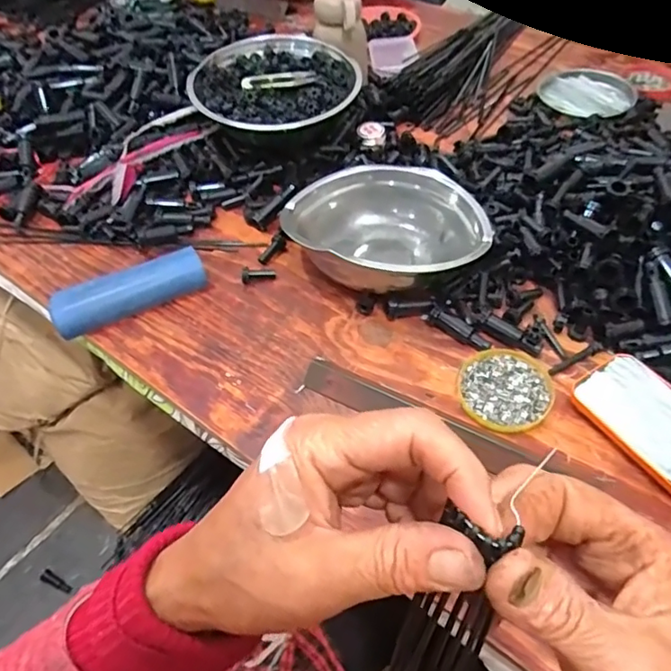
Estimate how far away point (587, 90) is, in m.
0.81
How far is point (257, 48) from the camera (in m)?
0.71
